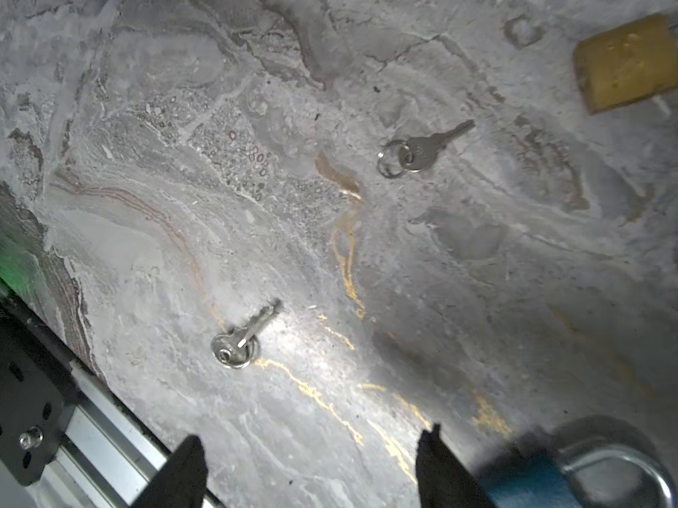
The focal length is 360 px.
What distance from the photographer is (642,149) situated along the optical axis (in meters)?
0.138

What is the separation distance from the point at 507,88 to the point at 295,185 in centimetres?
9.8

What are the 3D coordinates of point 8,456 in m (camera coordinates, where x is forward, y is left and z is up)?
(0.213, 0.211, -0.122)

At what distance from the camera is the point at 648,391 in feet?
0.449

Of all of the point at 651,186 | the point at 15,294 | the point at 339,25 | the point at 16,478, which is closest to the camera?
the point at 651,186

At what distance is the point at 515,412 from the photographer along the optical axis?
0.485 feet

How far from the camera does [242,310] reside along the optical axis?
7.16 inches

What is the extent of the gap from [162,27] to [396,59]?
0.454ft

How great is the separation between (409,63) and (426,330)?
11.0 cm

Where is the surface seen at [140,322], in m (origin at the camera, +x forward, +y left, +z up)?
(0.200, 0.116, -0.037)

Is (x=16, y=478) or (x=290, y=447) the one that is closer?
(x=290, y=447)

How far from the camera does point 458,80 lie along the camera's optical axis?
0.508 ft

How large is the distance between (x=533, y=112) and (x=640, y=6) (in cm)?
4.7

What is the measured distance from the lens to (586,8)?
0.143 meters

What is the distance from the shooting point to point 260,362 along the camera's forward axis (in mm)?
179

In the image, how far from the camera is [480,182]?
15.2cm

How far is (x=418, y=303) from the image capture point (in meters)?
0.158

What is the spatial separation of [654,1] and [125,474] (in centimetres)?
31.8

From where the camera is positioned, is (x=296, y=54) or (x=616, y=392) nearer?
(x=616, y=392)

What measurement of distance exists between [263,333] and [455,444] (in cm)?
9.7

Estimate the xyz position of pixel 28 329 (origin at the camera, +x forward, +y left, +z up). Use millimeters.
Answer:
(224, 207, -48)

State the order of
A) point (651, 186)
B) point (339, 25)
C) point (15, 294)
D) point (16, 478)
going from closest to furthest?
point (651, 186) < point (339, 25) < point (16, 478) < point (15, 294)
